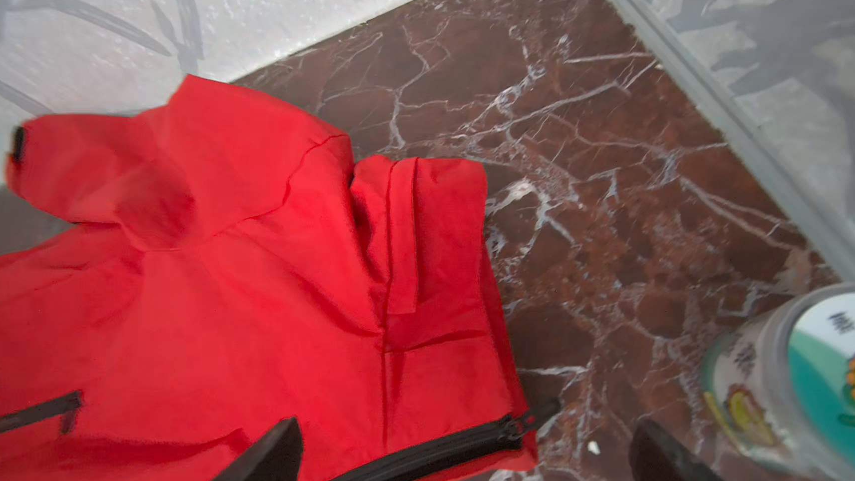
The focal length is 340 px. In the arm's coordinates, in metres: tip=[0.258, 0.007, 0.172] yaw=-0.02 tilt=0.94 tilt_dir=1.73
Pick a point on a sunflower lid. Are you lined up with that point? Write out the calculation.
Sunflower lid: at (844, 386)
Where the gripper would land if lowered vertically: (501, 426)
Error right in the image ~ 0.150 m
Error up in the image ~ 0.014 m
Image right, in the arm's axes = (cos(yaw), sin(yaw)) = (cos(-0.02), sin(-0.02)) = (1.000, -0.020)
Image up, in the arm's axes = (-sin(yaw), cos(yaw)) = (0.020, 1.000)
Move = error right * image right + error up * image up = 0.150 * (1.000, -0.020) + 0.014 * (0.020, 1.000) = (0.150, 0.011) m
New position = tip + move = (0.258, 0.007) + (0.150, 0.011) = (0.408, 0.018) m
Length of the move = sqrt(0.150**2 + 0.011**2) = 0.150 m
Lined up (within 0.02 m)? 0.150 >= 0.02, so no
